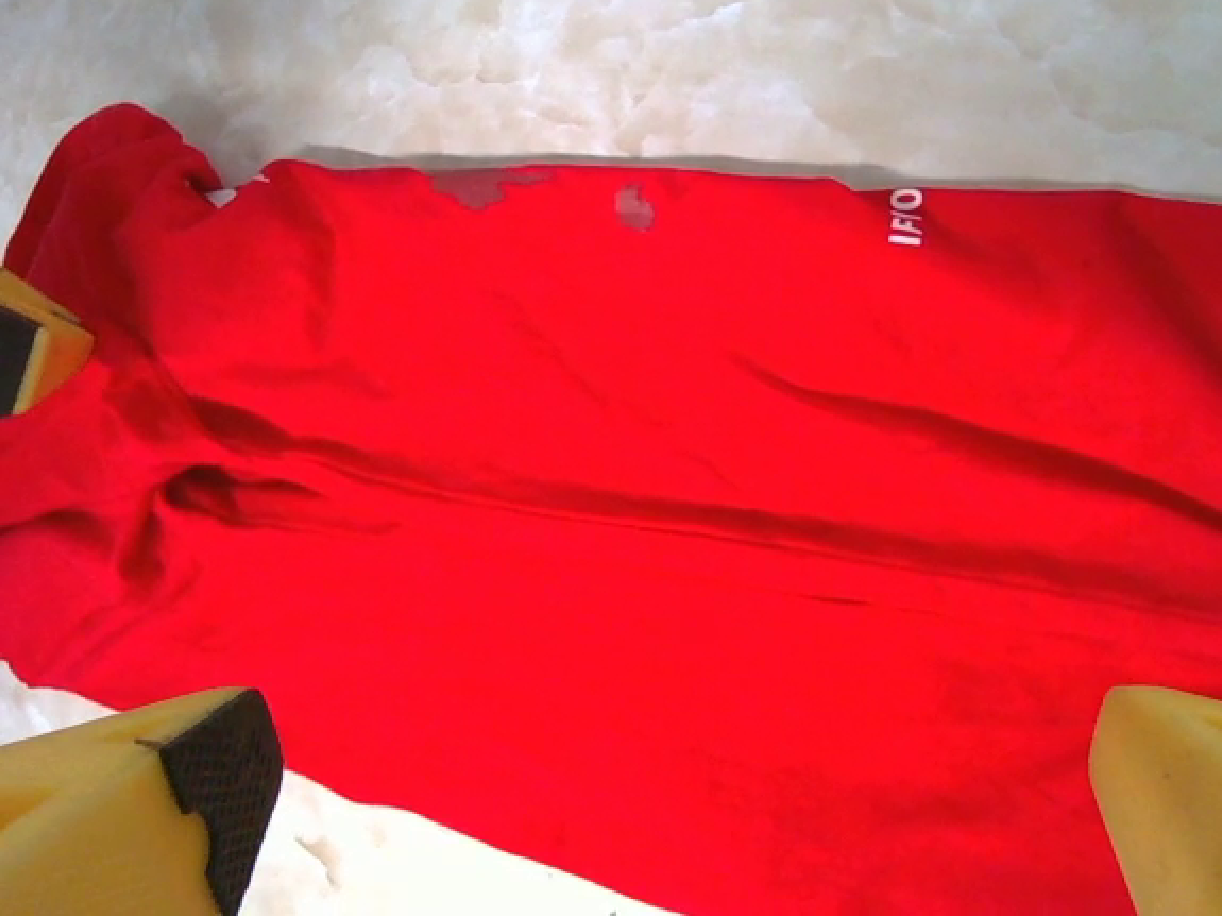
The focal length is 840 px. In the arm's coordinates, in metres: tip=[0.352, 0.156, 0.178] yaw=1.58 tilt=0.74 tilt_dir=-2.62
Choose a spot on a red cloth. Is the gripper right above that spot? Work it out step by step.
Red cloth: pixel (683, 534)
Going straight down, the gripper lands at: (910, 628)
Error right in the image ~ -0.069 m
Error up in the image ~ 0.028 m
Image right, in the arm's axes = (cos(yaw), sin(yaw)) = (cos(1.58), sin(1.58)) = (-0.009, 1.000)
Image up, in the arm's axes = (-sin(yaw), cos(yaw)) = (-1.000, -0.009)
Move = error right * image right + error up * image up = -0.069 * (-0.009, 1.000) + 0.028 * (-1.000, -0.009) = (-0.027, -0.069) m
New position = tip + move = (0.352, 0.156) + (-0.027, -0.069) = (0.325, 0.087) m
Length of the move = sqrt((-0.027)**2 + (-0.069)**2) = 0.074 m
Lined up (within 0.02 m)? 0.074 >= 0.02, so no
